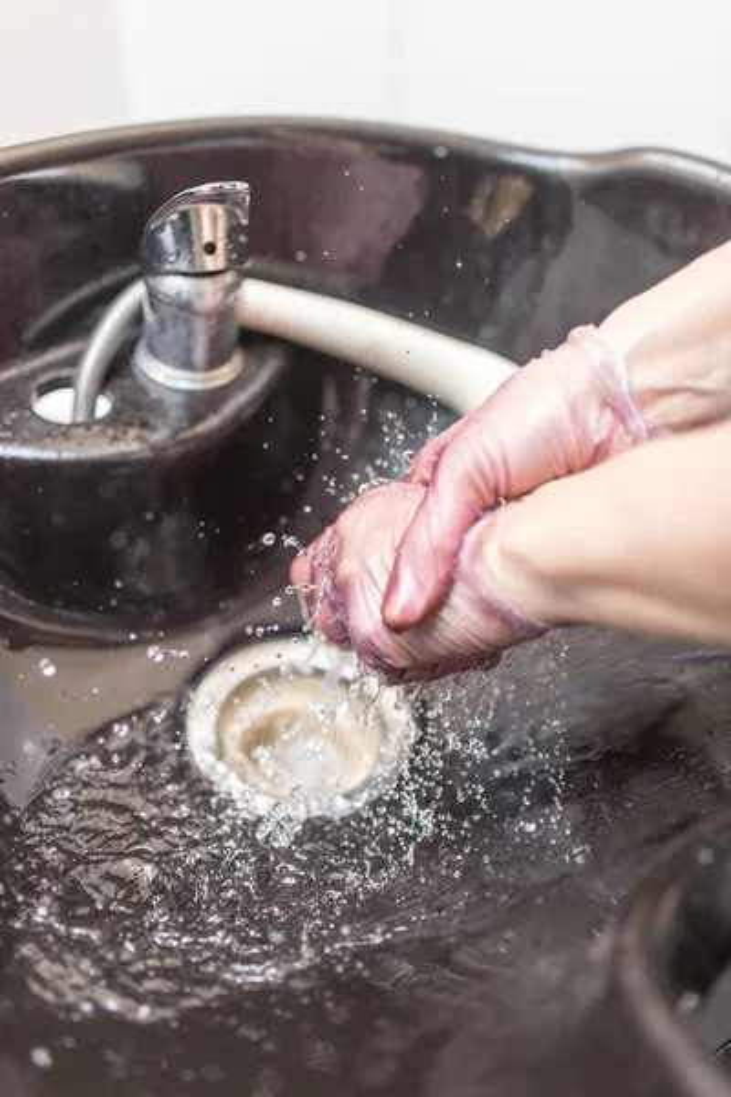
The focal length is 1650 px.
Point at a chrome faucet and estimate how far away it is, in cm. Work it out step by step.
Location: (194, 287)
Opposite edges: (181, 388), (209, 183)
Size in pixels = √((209 − 181)² + (388 − 183)²) = 207 px
Physical size ≈ 9.9 cm
Distance from the camera = focal length × physical size / size in pixels = 1650 × 9.9 / 207 = 78.9 cm
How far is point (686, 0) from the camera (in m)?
0.91
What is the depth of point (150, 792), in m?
0.76
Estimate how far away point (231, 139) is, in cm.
82.4
